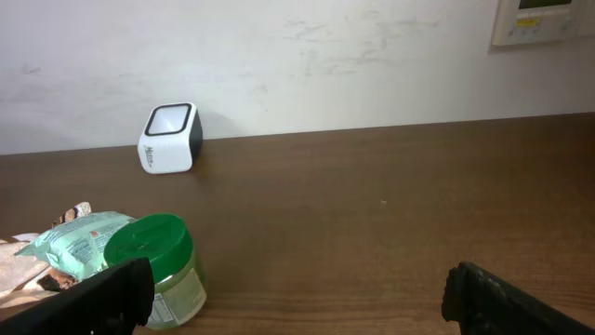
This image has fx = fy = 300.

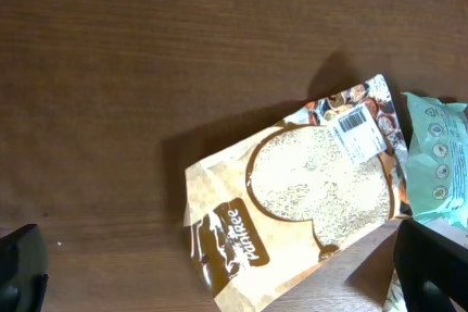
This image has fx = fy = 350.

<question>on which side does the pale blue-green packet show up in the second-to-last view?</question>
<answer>Left.</answer>
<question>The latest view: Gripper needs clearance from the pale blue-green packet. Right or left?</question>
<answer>Left.</answer>
